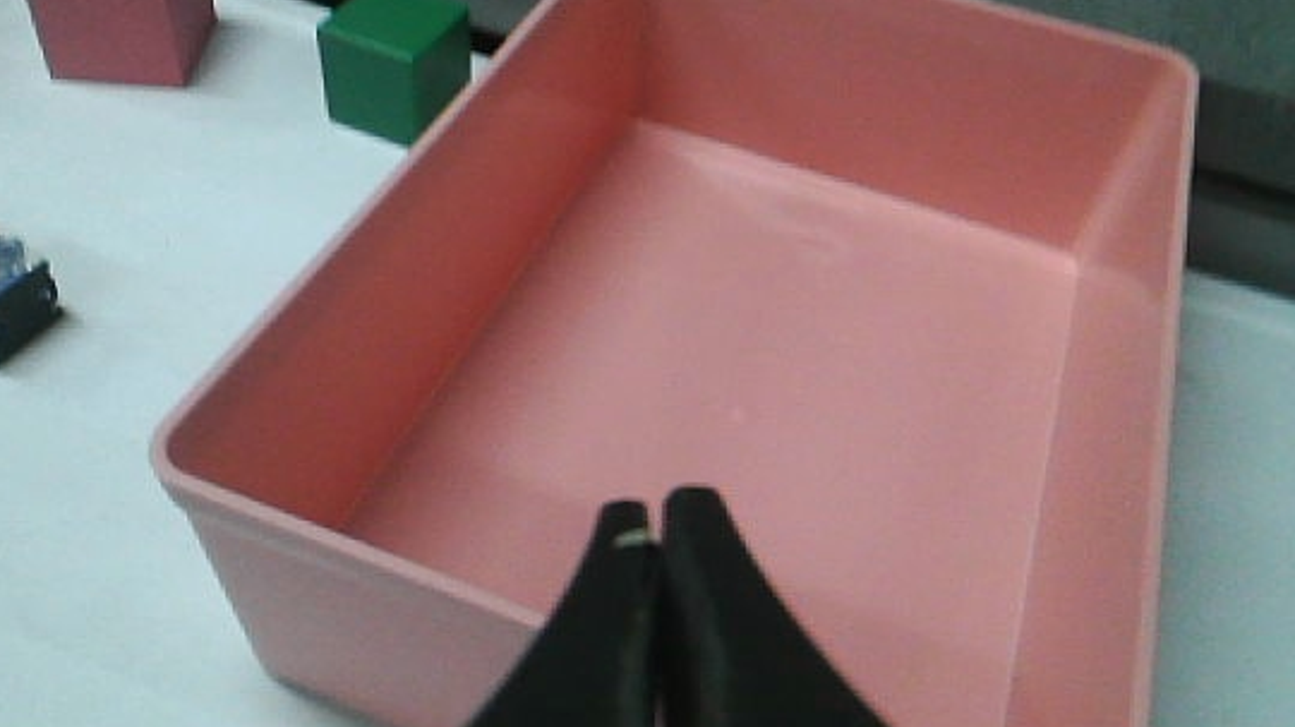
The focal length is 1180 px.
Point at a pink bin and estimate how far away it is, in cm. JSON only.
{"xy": [782, 229], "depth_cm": 51.9}
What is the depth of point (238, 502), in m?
0.278
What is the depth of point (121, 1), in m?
0.518
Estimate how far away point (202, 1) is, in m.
0.569
